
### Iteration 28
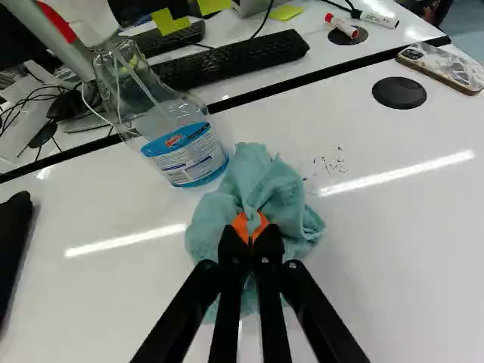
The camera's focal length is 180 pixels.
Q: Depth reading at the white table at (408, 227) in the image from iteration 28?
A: ~9.0 inches.
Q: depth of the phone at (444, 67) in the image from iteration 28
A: ~12.9 inches.

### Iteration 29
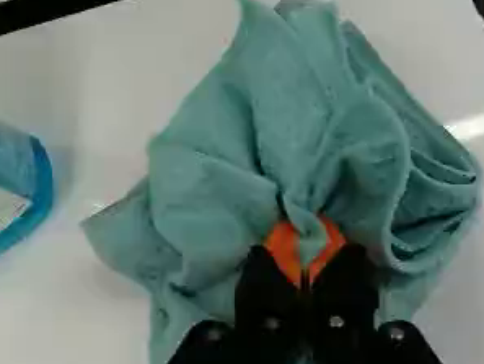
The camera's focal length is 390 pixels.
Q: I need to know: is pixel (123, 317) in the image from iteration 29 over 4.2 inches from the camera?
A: Yep.

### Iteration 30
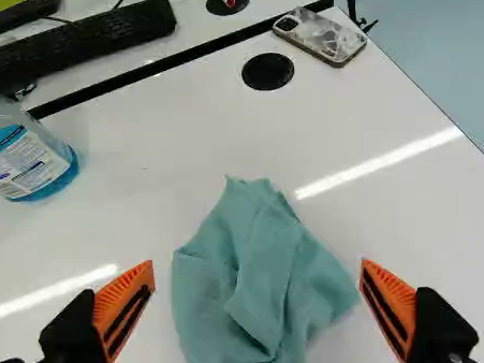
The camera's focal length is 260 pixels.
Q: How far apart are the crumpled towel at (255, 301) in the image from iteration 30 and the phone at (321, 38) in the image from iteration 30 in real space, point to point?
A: ~17.8 inches.
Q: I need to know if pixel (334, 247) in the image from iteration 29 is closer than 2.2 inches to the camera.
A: Nope.
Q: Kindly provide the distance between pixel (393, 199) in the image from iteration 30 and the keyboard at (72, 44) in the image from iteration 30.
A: ~24.1 inches.
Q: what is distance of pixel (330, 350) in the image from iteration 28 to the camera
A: ~3.2 inches.
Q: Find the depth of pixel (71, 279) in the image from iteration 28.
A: ~10.7 inches.
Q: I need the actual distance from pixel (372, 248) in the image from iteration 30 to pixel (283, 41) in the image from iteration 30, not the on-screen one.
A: ~15.7 inches.
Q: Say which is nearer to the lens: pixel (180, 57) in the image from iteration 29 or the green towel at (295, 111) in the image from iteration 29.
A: The green towel at (295, 111) in the image from iteration 29.
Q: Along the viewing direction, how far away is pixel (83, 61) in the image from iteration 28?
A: ~13.0 inches.
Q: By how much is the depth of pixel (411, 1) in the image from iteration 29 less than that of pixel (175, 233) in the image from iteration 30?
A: 3.3 inches.
